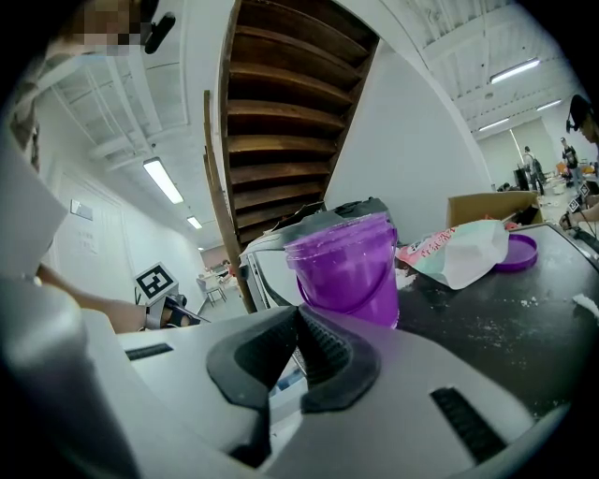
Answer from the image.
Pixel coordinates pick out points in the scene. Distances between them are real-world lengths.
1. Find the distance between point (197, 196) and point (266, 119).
My estimate is 273.8 centimetres.
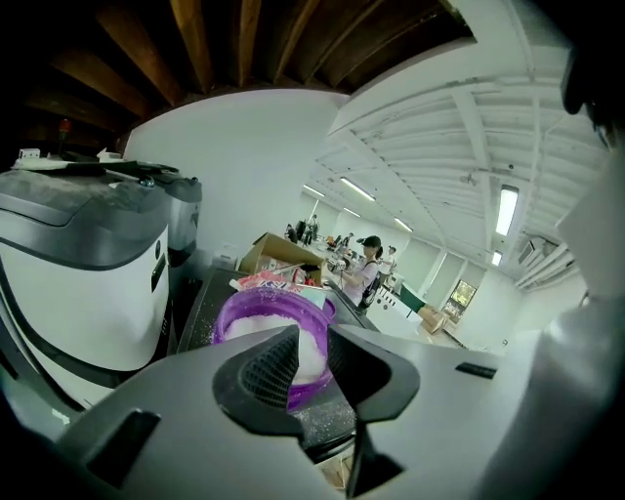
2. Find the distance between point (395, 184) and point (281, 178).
My estimate is 268.9 centimetres.
